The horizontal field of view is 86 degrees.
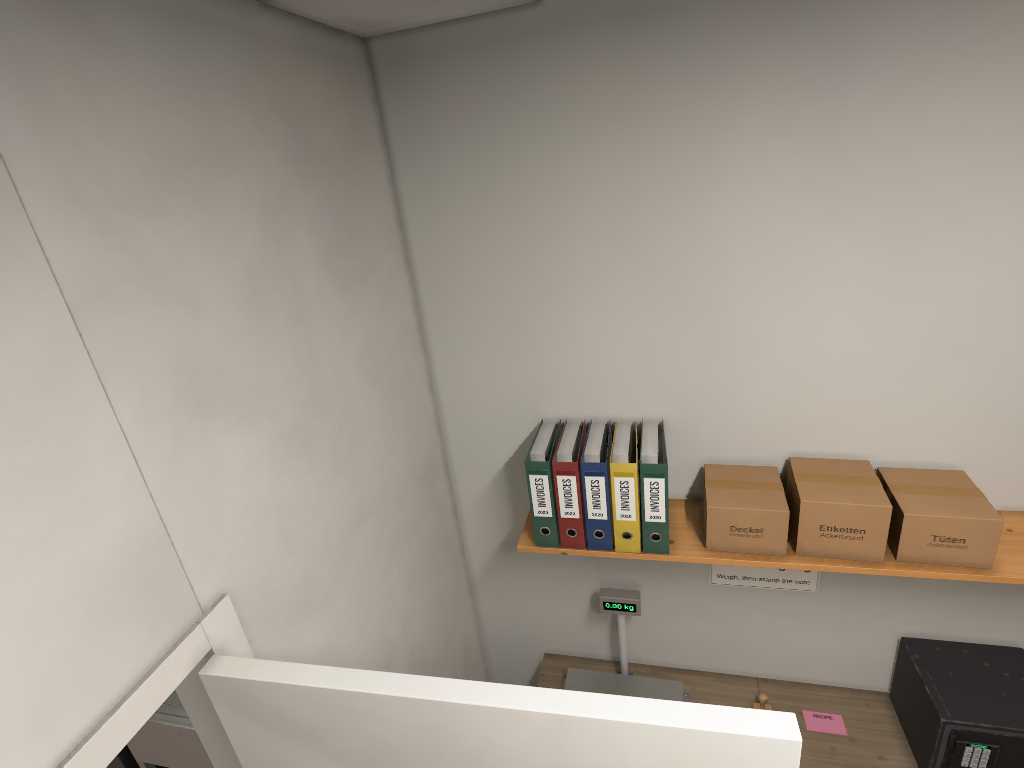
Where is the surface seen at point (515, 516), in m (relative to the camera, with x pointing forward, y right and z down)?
(2.113, 0.014, 0.512)

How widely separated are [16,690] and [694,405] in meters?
1.650

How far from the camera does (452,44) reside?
4.962 feet

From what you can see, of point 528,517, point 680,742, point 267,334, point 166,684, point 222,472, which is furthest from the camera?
point 528,517

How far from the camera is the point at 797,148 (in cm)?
141.6

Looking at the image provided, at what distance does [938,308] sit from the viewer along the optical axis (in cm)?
148.4

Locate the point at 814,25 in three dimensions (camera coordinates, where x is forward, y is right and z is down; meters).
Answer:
(1.309, 0.725, -0.859)

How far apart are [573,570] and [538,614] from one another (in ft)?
0.985

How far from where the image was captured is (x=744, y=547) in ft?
5.295

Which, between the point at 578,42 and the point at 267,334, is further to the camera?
the point at 578,42

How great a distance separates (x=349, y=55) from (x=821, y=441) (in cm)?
178.1

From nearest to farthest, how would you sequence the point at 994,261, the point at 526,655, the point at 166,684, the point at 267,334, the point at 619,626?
1. the point at 166,684
2. the point at 267,334
3. the point at 994,261
4. the point at 619,626
5. the point at 526,655

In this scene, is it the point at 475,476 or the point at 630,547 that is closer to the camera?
the point at 630,547

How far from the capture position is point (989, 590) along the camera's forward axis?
176.9 centimetres

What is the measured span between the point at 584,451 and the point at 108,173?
51.28 inches

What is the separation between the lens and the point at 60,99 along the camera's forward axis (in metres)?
0.761

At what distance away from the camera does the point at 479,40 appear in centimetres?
149.3

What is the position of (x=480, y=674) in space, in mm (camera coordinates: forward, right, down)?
(2406, -139, 1279)

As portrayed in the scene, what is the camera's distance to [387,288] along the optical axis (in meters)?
1.657

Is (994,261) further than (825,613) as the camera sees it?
No

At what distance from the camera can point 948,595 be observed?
181.1cm

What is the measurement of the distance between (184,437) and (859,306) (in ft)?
5.496

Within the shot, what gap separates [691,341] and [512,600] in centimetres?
132.5
